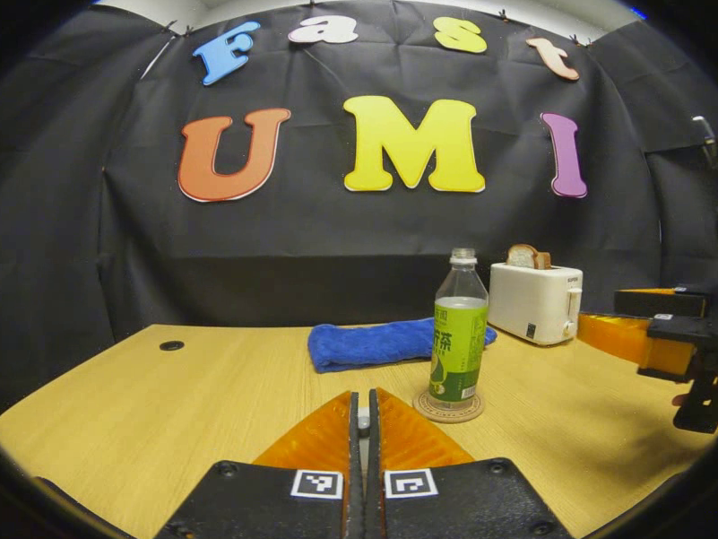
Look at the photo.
Input: Which object lies further away from the lens, the surface at (335, 491) or the surface at (278, 173)?
a. the surface at (335, 491)
b. the surface at (278, 173)
Output: b.
Input: Does the surface at (347, 185) sit beyond the 300mm mark from the camera?
a. Yes
b. No
Output: a.
Input: Need depth of the surface at (339, 196) from the camera.
a. 3052mm
b. 1399mm
c. 642mm
Output: c.
